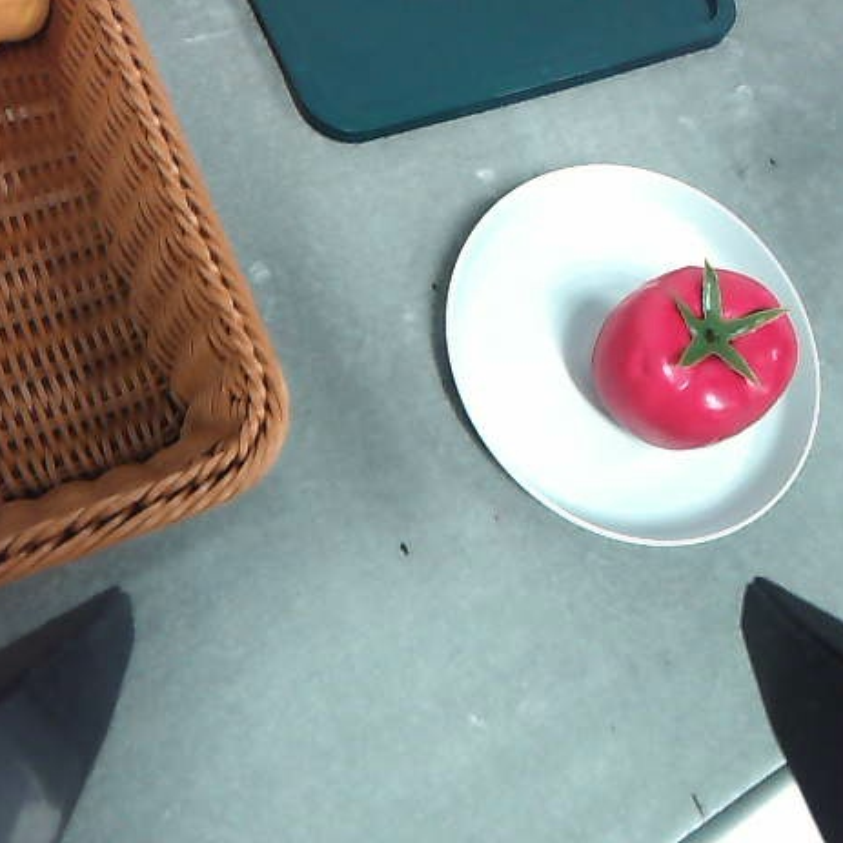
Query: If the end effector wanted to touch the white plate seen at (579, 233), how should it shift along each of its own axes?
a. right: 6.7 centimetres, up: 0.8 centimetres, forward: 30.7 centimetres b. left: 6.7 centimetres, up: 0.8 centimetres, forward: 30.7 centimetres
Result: a
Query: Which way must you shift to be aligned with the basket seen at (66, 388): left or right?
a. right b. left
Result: b
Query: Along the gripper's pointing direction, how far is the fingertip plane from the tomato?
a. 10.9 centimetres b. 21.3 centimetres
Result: b
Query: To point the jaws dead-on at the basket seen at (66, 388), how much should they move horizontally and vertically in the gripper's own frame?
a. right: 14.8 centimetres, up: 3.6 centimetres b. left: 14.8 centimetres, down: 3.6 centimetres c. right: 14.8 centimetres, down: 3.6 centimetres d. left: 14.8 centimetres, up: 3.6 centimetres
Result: b
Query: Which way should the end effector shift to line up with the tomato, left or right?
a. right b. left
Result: a
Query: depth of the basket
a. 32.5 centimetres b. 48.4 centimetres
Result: a
